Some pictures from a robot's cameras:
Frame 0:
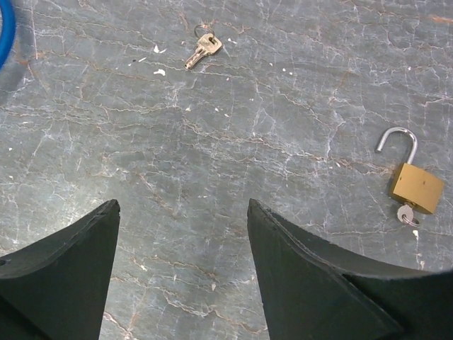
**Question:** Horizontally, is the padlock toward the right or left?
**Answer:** Right.

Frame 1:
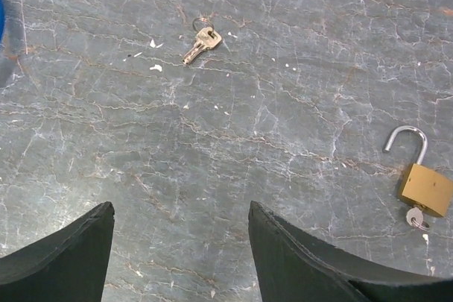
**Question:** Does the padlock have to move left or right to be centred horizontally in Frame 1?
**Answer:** Left.

